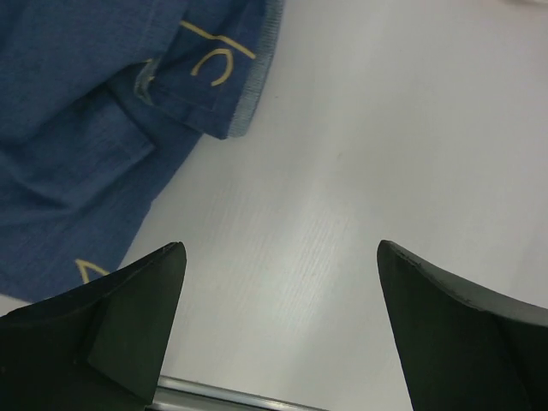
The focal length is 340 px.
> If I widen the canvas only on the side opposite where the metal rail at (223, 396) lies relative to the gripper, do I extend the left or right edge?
right
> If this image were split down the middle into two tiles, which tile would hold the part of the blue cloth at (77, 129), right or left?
left
